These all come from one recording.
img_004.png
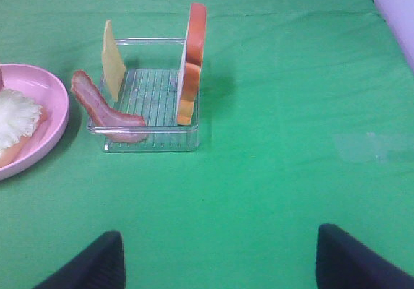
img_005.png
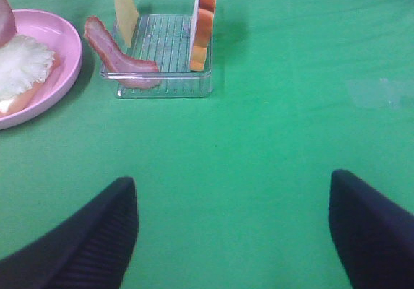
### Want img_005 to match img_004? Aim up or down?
Up

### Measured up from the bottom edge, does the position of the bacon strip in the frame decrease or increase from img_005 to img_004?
Decrease

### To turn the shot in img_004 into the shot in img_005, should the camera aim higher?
No

